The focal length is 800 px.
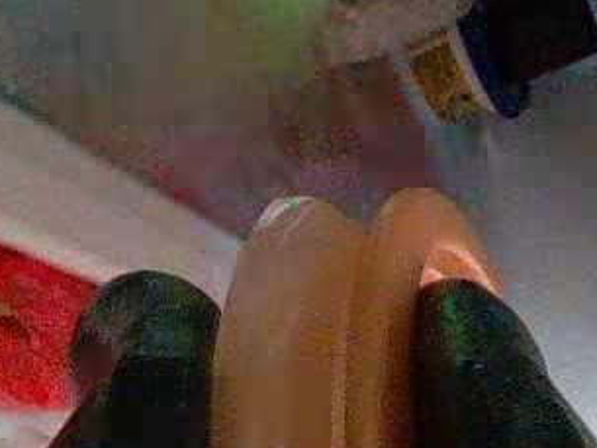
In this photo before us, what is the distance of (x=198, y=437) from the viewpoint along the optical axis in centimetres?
6.9

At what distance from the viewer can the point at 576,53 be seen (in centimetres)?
52.7

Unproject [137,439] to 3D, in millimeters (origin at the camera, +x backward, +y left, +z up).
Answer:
(-66, 14, -18)

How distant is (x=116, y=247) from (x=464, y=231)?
13.4 cm

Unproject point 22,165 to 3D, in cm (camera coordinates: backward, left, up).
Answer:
(-20.5, 7.3, 1.5)

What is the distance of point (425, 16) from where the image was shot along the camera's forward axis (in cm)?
44.6

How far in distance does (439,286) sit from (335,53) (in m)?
0.36

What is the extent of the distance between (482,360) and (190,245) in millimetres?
196

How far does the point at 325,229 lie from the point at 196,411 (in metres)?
0.03

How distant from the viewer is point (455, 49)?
512 mm

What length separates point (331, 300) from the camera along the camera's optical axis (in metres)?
0.09

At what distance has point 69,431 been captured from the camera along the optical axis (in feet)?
0.23

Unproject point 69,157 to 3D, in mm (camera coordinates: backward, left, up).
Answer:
(-224, 66, 19)

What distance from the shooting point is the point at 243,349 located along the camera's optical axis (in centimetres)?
7.9

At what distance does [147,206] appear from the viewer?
25.0 centimetres

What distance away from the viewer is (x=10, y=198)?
0.654ft

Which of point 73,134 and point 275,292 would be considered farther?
point 73,134

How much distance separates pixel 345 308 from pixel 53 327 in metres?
0.30
